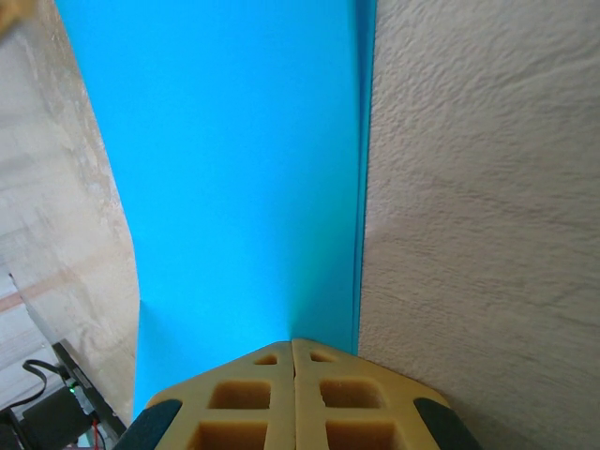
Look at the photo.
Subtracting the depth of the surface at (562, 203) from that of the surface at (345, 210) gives 0.8 inches.
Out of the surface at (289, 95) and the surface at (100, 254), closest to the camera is the surface at (289, 95).
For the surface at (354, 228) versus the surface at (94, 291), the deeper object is the surface at (94, 291).
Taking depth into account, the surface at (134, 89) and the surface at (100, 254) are 4.6 inches apart.
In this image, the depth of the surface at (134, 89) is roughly 3.7 inches.
